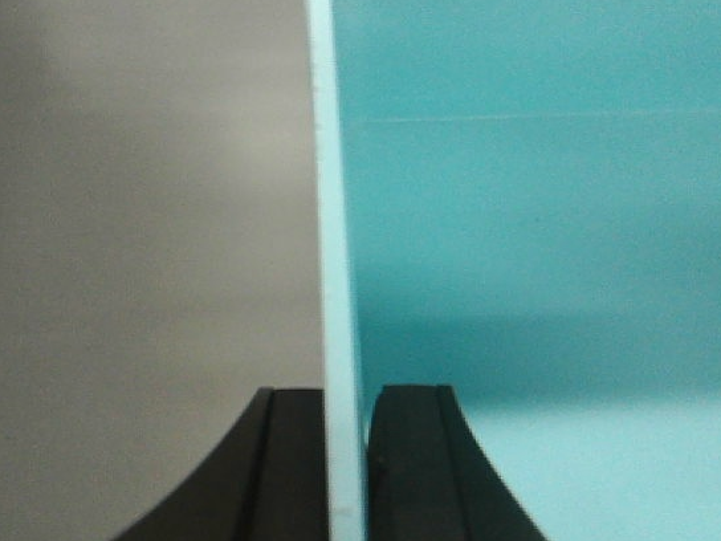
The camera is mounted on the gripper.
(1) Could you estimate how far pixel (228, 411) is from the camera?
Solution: It's about 124cm away.
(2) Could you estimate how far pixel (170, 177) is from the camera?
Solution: It's about 157cm away.
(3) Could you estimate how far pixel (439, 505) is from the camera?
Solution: It's about 8cm away.
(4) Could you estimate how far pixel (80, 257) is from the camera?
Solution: It's about 142cm away.
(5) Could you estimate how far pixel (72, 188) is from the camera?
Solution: It's about 152cm away.
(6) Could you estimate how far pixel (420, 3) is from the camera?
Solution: It's about 19cm away.
